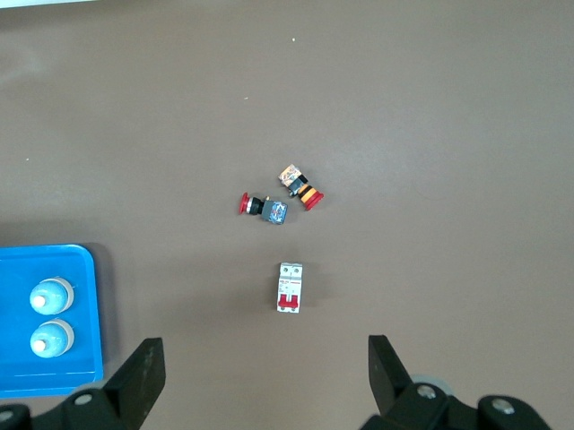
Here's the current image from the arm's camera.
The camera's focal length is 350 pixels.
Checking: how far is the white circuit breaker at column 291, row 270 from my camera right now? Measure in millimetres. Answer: Maybe 564 millimetres.
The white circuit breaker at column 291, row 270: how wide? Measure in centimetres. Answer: That'd be about 3.5 centimetres.
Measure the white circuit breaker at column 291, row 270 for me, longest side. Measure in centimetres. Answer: I'd say 7.6 centimetres.
